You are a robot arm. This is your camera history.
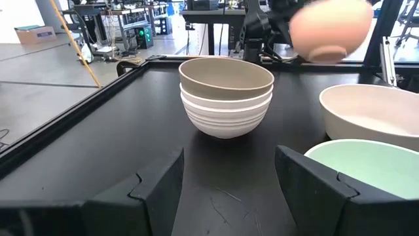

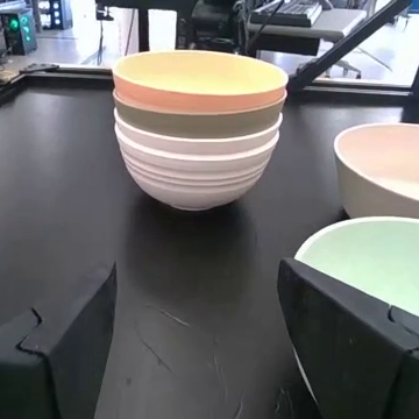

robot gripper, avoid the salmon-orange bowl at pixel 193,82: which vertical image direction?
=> down
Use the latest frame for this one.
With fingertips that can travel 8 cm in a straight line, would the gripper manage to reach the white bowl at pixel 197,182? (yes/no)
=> no
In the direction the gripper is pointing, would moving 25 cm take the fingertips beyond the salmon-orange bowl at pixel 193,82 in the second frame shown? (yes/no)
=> no
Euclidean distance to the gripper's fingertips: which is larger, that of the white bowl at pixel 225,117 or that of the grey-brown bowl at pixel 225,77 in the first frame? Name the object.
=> the grey-brown bowl
